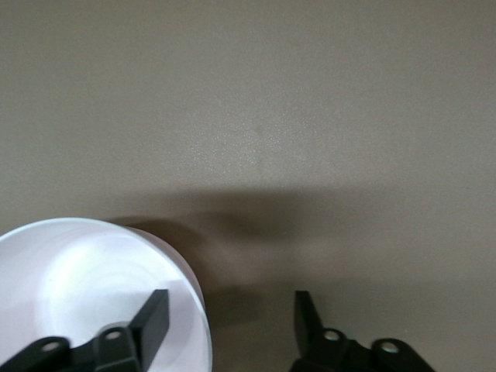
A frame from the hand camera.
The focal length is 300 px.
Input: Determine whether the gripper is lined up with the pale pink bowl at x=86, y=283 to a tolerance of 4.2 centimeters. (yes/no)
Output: no
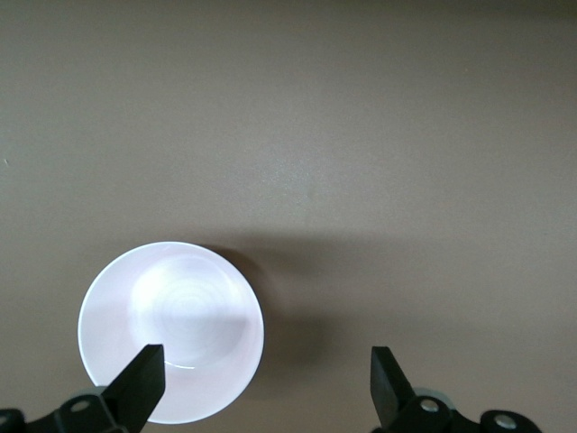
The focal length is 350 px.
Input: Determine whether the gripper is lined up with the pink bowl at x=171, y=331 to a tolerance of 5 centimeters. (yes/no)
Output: no
